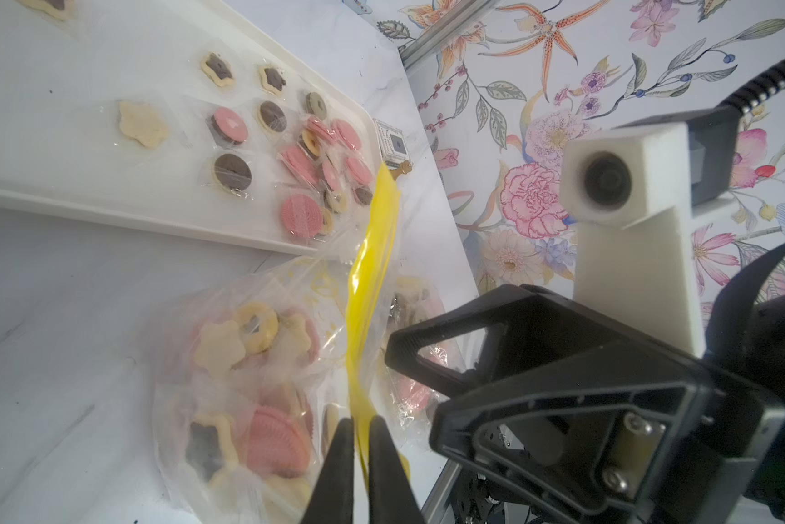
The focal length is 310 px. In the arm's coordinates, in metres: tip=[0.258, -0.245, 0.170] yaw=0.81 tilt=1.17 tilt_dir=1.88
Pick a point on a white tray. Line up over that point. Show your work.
White tray: pixel (21, 75)
Spot straight below the gripper: (172, 434)
Gap right in the image ~ -0.129 m
Gap up in the image ~ 0.173 m
Image right, in the arm's axes = (cos(yaw), sin(yaw)) = (cos(0.81), sin(0.81)) = (0.689, 0.724)
Image up, in the arm's axes = (-sin(yaw), cos(yaw)) = (-0.724, 0.689)
Move = gap right * image right + gap up * image up = -0.129 * (0.689, 0.724) + 0.173 * (-0.724, 0.689) = (-0.214, 0.026) m
Goal = tip + move = (0.258, -0.245) + (-0.214, 0.026) = (0.044, -0.219) m
Distance to move = sqrt((-0.214)**2 + 0.026**2) = 0.216 m
Lined up already (within 0.02 m)? 0.216 >= 0.02, so no
